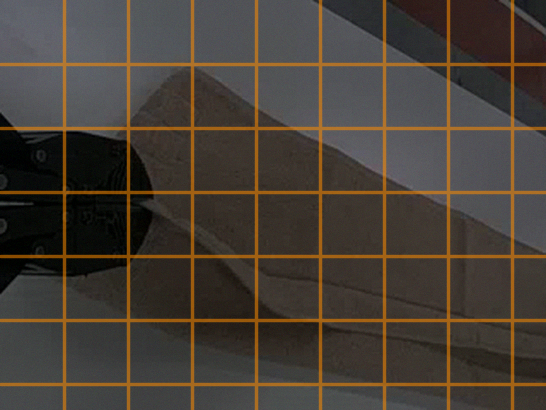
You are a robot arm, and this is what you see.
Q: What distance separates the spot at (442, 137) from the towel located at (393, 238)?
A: 19.6 cm
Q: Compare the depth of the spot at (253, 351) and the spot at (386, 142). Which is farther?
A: The spot at (386, 142)
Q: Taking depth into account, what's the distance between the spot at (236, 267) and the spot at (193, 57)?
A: 21.4 cm
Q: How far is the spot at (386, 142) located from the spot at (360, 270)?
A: 17.1 cm
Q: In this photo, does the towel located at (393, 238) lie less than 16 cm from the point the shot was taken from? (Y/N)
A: N
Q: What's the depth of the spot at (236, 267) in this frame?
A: 29.4 cm
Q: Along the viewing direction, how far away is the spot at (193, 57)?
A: 36.5 cm
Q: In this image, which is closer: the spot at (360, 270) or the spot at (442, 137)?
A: The spot at (360, 270)
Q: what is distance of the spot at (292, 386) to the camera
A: 30.1 cm
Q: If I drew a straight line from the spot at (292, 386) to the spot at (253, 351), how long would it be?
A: 4.5 cm
